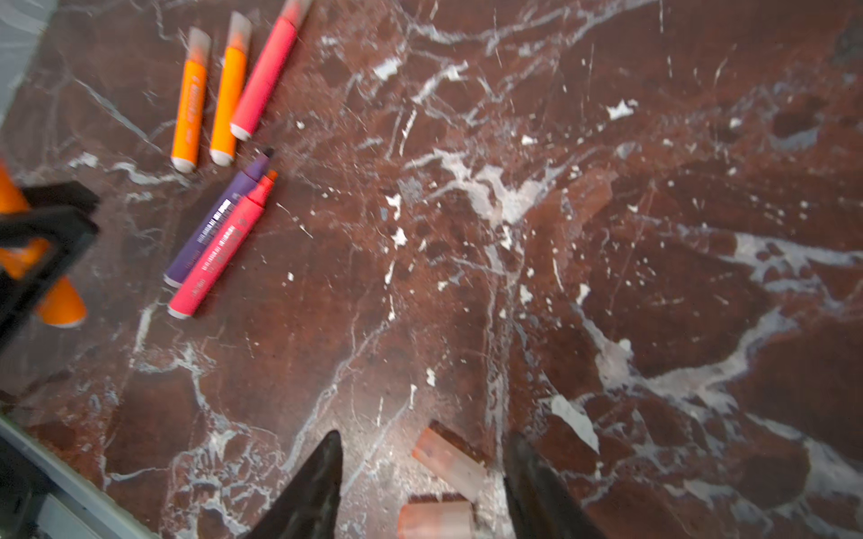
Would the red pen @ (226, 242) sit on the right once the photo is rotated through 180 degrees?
yes

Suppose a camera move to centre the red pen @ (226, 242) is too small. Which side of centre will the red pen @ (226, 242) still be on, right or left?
left

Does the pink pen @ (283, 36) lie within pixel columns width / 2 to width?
no

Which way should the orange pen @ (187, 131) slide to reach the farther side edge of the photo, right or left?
right

